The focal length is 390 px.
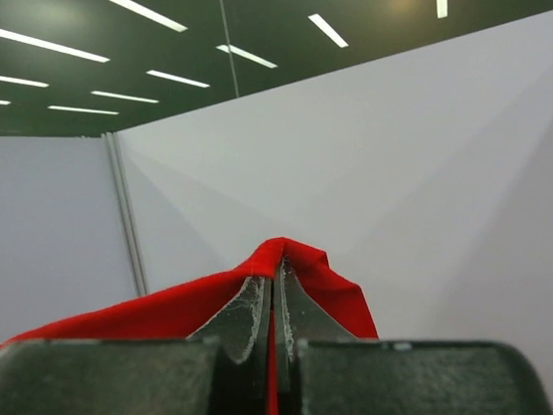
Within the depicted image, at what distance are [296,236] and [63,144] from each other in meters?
0.676

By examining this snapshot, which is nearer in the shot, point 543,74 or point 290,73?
point 543,74

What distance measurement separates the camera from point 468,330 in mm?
840

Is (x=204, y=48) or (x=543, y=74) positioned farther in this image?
(x=204, y=48)

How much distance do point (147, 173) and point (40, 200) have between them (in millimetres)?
293

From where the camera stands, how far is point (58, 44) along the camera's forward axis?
8.759 ft

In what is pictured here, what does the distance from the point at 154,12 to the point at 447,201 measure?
2.579 metres

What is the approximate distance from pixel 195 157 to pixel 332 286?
3.106 feet

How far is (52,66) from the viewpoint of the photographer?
2764 millimetres

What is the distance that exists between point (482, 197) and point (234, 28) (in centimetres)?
238.2

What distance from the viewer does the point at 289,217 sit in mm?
984

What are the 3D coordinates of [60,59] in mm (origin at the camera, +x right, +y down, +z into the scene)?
(-1534, -1051, 2754)

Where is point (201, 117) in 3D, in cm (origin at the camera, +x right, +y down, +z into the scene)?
(-20.2, -24.1, 105.2)

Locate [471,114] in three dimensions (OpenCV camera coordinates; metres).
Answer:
(0.395, -0.187, 0.780)

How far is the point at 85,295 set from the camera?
104.5cm

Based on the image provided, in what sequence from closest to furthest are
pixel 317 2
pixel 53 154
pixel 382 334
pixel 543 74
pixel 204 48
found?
pixel 543 74, pixel 382 334, pixel 53 154, pixel 317 2, pixel 204 48

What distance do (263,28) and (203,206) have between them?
195.0cm

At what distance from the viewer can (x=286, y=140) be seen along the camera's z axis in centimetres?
95.7

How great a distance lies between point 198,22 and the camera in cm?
269.9

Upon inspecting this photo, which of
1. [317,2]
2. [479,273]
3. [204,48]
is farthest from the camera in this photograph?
[204,48]

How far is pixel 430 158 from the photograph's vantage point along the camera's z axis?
825 mm

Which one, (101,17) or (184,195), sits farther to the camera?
(101,17)

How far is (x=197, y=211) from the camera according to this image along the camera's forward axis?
110.3cm
